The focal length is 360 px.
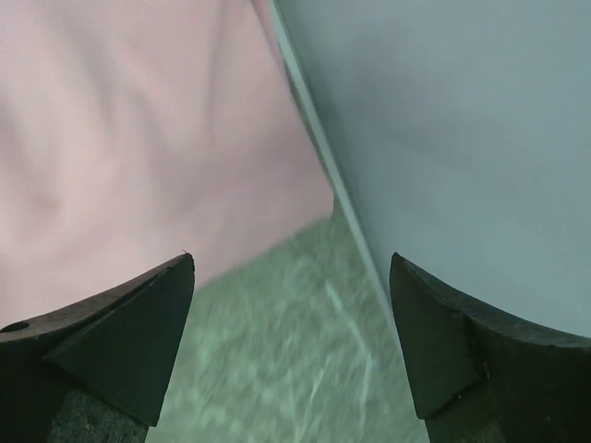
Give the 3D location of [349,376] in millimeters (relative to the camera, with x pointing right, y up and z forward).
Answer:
(42, -140, 324)

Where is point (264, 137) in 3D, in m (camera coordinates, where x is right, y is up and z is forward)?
(-0.026, 0.055, 0.244)

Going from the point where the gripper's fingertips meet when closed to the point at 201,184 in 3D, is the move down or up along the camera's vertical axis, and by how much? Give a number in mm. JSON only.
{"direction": "up", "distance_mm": 41}

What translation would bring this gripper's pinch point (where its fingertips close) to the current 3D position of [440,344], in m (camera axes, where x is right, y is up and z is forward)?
(0.040, -0.013, -0.057)

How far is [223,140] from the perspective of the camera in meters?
0.231

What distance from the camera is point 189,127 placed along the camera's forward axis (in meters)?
0.223

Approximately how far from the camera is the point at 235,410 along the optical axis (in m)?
0.279

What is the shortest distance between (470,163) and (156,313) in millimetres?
176

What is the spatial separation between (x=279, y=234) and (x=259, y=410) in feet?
0.470

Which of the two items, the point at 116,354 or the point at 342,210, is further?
the point at 342,210

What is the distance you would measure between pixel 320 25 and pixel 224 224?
151mm

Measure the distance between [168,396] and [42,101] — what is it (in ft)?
0.673

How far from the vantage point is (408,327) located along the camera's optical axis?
119mm

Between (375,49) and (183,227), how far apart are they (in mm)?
161

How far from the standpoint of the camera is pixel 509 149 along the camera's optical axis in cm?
17.7

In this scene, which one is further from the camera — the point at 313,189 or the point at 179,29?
the point at 313,189

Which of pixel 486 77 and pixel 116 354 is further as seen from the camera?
pixel 486 77

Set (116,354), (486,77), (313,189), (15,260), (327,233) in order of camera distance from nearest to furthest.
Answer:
(116,354) < (486,77) < (15,260) < (313,189) < (327,233)

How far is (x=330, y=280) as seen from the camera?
30.4 cm

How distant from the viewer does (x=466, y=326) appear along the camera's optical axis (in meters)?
0.079

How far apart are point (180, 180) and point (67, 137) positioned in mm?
64

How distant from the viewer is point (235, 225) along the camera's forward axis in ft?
0.808

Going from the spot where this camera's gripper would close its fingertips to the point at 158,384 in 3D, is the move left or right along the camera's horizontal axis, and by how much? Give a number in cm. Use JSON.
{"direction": "left", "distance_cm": 4.0}

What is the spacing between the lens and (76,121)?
0.664ft

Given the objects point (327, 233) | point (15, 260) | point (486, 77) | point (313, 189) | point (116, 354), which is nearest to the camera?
point (116, 354)

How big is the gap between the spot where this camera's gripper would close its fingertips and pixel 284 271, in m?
0.138

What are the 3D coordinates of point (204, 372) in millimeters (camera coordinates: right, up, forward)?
(-72, -112, 266)
